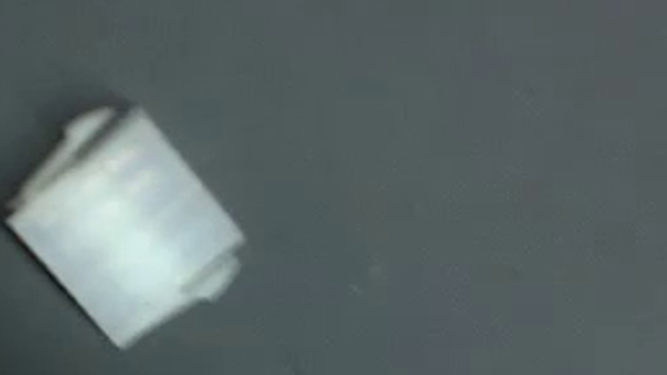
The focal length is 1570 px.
Prompt: Tell me how wide the small white boxy plastic terminal located at (115,213) is.
Response: 3.0 cm

